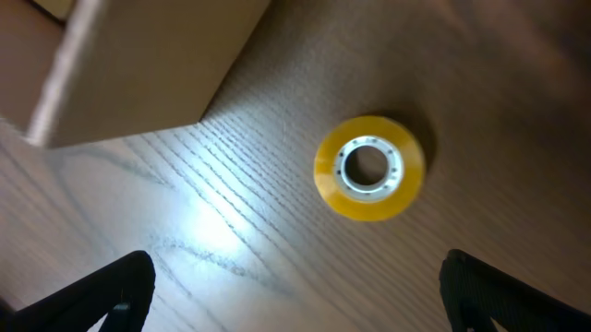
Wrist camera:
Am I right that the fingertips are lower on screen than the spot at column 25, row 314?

no

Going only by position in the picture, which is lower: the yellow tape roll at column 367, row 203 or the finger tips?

the finger tips

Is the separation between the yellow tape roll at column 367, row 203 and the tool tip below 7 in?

yes

